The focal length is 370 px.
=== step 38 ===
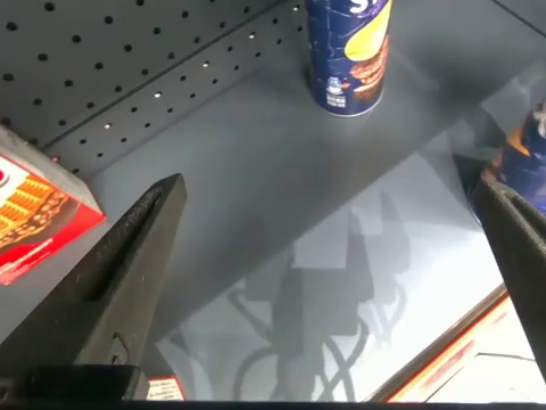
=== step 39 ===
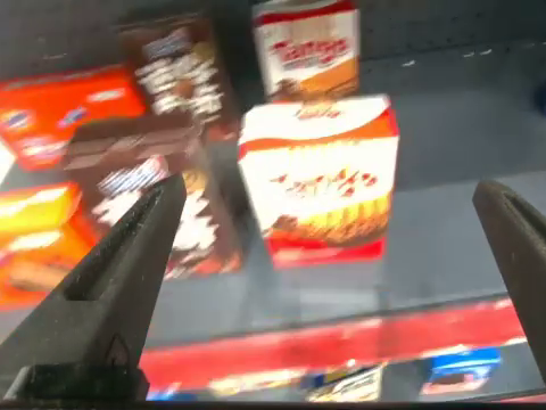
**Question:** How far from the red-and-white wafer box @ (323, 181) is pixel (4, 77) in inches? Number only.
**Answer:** 16.1

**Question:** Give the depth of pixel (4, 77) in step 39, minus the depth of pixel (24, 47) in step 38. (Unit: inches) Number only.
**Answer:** 7.8

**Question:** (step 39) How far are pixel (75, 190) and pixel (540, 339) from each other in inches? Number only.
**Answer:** 10.1

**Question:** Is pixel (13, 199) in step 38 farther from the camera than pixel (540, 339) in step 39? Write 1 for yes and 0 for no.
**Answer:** 1

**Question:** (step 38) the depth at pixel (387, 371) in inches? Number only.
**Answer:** 10.0

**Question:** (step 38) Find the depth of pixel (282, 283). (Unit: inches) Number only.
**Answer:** 11.4

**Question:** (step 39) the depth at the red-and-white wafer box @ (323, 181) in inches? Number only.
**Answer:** 9.7

